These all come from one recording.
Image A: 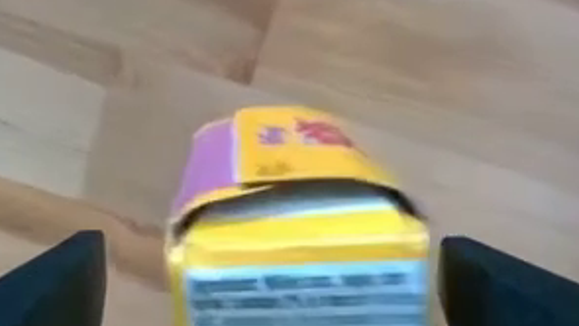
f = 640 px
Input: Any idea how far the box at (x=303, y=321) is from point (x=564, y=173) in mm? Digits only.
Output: 102
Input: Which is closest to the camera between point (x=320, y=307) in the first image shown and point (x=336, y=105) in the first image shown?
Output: point (x=320, y=307) in the first image shown
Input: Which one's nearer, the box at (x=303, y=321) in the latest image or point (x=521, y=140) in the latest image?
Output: box at (x=303, y=321) in the latest image
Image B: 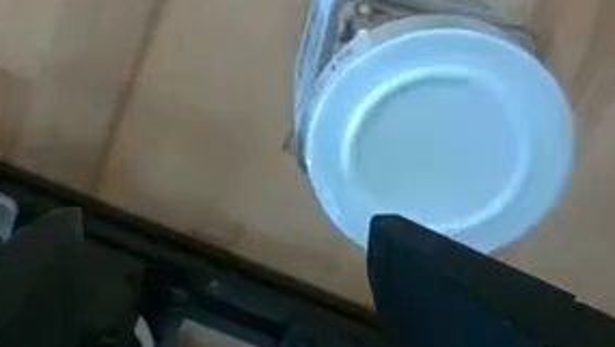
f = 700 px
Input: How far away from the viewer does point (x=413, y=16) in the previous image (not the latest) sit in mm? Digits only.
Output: 155
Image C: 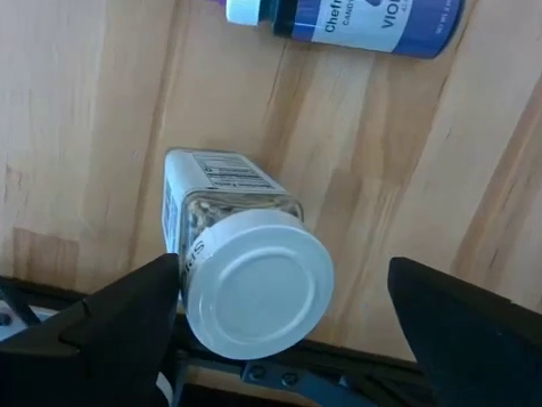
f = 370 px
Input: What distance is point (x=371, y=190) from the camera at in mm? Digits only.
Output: 182
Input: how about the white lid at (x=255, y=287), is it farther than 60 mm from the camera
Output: Yes
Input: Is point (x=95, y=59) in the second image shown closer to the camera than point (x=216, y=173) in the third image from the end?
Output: No
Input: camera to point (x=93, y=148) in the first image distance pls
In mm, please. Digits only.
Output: 151
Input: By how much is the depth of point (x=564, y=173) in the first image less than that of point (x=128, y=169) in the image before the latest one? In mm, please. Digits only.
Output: 43
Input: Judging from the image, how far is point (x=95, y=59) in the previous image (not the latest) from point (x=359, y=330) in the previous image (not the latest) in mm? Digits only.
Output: 113
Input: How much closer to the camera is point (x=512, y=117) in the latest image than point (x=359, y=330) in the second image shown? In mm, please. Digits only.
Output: 43
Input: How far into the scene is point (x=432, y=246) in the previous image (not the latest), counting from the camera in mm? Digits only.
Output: 97
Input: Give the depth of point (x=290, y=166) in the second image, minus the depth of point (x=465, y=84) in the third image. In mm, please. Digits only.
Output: 39
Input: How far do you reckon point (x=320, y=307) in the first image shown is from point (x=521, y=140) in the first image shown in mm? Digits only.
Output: 94
